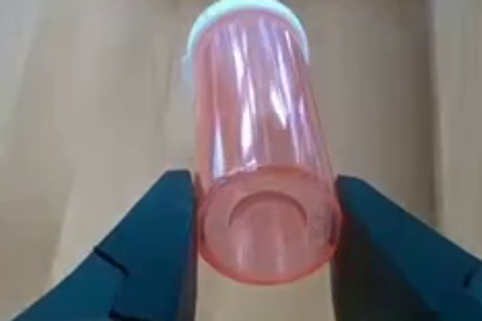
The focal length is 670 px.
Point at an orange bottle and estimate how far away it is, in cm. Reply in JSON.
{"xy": [264, 184], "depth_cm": 10.0}
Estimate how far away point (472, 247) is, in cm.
34.9
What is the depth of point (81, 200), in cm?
39.1
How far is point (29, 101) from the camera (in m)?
0.419
